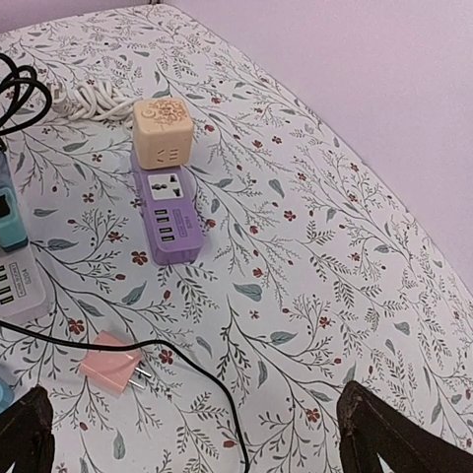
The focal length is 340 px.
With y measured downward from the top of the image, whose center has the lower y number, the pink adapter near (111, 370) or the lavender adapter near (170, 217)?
the lavender adapter
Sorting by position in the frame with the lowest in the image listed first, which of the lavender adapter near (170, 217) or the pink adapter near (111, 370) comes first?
the pink adapter
